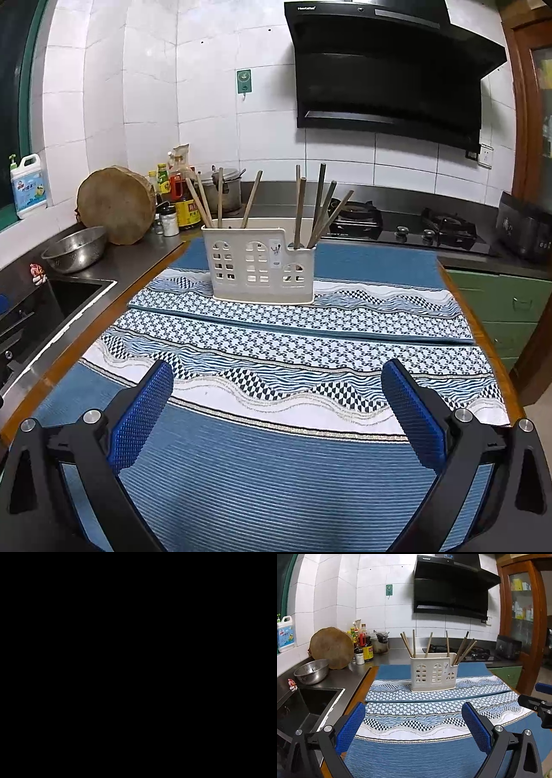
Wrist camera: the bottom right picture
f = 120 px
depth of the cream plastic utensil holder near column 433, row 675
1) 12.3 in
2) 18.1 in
2
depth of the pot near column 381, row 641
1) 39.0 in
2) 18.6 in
1
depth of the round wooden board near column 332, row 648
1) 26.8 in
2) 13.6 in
1
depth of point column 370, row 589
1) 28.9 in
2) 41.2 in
2
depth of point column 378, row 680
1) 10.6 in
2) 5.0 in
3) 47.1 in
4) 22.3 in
4
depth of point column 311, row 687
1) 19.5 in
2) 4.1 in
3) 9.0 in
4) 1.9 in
1
